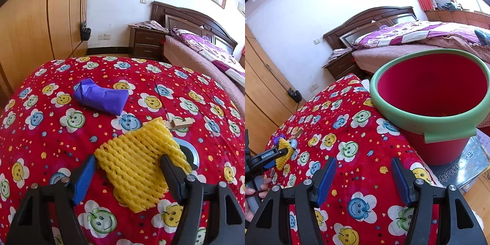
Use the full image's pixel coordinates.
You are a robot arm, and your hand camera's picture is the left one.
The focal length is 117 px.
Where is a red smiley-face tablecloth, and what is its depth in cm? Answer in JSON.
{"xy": [36, 145], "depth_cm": 11.7}
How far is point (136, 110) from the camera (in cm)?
16.9
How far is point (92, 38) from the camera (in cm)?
132.1
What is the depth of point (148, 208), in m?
0.093
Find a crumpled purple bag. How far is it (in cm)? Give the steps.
Location: (102, 97)
Edge pixels: (95, 109), (102, 87)
Apparent size = sqrt((102 - 95)^2 + (109 - 87)^2) = 23 px
Actual size ≈ 3.1 cm
Distance = focal length * actual size / apparent size = 117 * 3.1 / 23 = 15.8 cm
